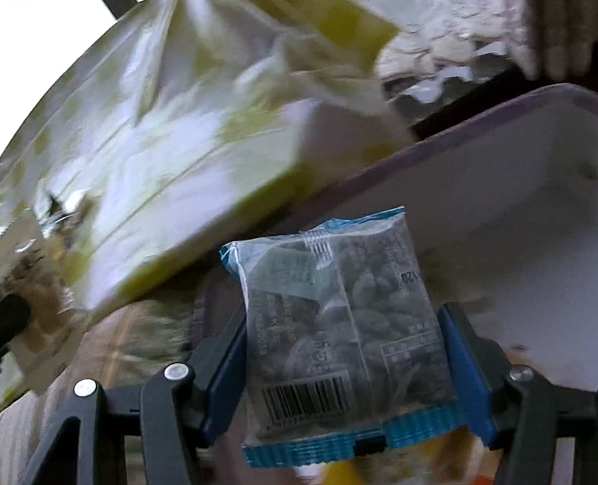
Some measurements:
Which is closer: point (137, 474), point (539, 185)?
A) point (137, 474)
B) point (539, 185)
A

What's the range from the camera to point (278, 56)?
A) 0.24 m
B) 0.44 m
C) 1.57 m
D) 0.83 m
A

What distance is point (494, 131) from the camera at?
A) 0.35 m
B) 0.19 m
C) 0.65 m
B

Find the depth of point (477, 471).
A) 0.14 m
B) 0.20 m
A

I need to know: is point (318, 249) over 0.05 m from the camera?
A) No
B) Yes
B

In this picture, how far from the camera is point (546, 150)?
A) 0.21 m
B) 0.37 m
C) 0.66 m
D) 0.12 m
A

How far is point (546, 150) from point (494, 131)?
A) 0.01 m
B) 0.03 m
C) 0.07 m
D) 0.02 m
C

